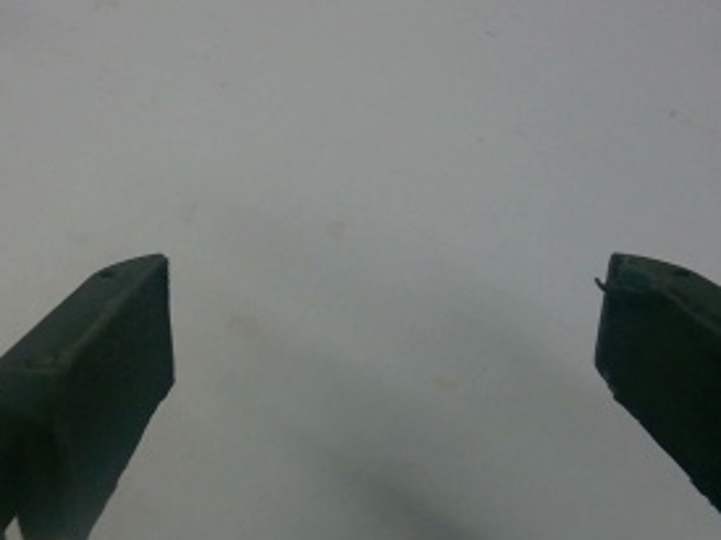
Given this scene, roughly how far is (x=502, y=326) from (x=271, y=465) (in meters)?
0.073

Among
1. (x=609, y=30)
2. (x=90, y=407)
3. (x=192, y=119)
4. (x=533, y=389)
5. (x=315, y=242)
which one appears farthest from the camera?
(x=609, y=30)

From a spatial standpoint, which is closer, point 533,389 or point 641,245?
point 533,389

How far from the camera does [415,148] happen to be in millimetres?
197

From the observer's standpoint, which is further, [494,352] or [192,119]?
[192,119]

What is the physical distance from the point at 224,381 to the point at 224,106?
0.104 m

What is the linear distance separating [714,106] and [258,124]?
16.7 centimetres

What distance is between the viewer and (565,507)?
139 mm

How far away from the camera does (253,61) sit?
0.217 meters

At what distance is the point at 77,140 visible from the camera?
192 mm

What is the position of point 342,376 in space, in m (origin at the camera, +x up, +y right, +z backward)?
(-0.028, -0.005, -0.154)

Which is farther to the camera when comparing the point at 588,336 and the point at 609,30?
the point at 609,30

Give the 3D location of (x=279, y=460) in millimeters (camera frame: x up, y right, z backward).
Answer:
(-47, -20, -142)

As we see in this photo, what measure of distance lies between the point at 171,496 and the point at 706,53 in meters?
0.248

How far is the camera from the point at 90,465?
70 millimetres

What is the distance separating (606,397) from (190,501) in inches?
4.30

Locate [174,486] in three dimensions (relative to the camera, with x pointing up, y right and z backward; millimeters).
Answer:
(-52, -45, -137)

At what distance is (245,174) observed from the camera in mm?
188

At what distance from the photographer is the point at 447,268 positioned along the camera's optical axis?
0.172 metres

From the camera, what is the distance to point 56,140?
192 millimetres

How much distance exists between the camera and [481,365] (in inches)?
6.18

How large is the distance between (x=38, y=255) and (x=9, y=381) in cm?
12.2

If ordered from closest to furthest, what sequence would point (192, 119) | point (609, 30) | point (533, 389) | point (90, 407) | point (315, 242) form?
point (90, 407)
point (533, 389)
point (315, 242)
point (192, 119)
point (609, 30)
